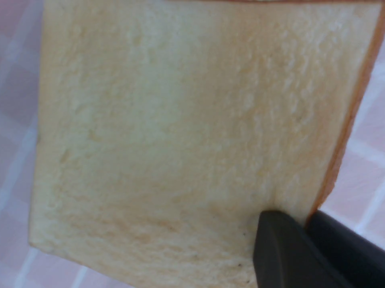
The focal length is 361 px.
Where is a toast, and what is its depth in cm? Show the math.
Location: (196, 120)
Endpoints: (37, 144), (345, 144)
Size in the image = 345 - 37 = 308 px
Physical size ≈ 9.6 cm
Depth = focal length × physical size / size in the image = 361 × 9.6 / 308 = 11.3 cm
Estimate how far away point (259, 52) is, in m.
0.106
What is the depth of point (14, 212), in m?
0.270
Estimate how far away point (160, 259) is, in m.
0.120
